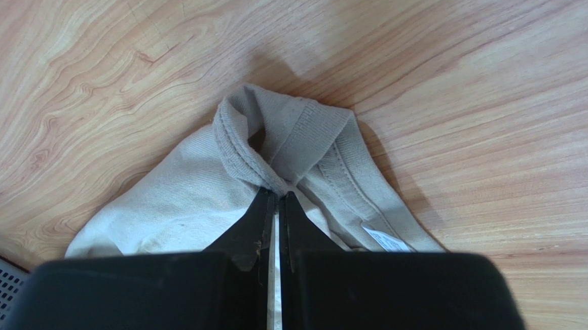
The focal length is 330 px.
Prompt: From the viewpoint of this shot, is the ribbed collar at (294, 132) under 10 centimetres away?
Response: No

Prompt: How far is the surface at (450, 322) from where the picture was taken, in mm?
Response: 31 millimetres

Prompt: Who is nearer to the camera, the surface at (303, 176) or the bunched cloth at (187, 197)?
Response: The surface at (303, 176)

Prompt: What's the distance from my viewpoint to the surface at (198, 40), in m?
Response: 0.134 metres

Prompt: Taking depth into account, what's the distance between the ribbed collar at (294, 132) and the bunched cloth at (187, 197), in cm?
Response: 8.7 centimetres

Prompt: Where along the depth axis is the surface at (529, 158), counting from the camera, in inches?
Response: 5.2 inches

